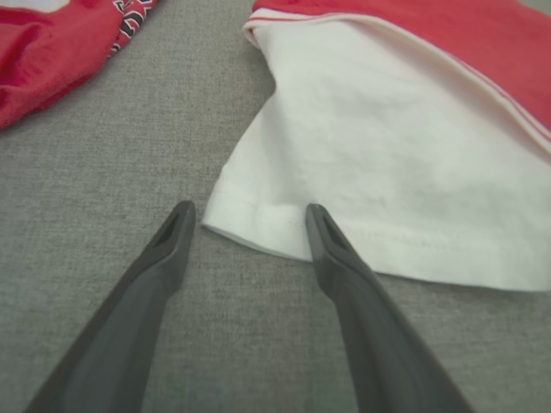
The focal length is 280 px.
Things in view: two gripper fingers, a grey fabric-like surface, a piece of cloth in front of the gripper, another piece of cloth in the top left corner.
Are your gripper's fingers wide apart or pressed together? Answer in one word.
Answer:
Apart
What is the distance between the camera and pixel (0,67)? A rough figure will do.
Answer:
roughly 9 centimetres
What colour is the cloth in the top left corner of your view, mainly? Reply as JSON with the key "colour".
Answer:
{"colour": "red"}
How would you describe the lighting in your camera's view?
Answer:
Soft and fairly even
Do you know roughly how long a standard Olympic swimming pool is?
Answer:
A standard Olympic swimming pool is 50 metres long.
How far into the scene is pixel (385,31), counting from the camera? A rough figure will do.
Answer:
roughly 12 centimetres
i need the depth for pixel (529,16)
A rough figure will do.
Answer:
roughly 16 centimetres
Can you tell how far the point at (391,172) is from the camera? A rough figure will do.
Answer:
roughly 11 centimetres
